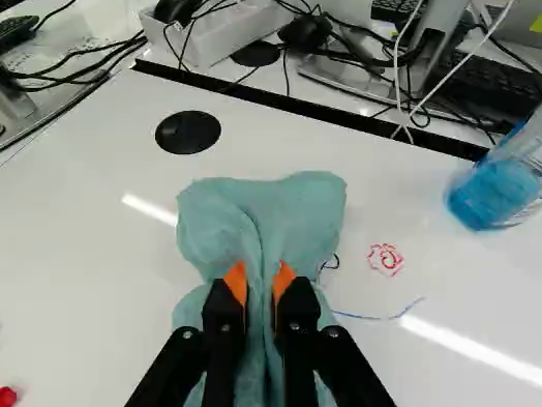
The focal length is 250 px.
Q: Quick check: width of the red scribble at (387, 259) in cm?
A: 3.3 cm
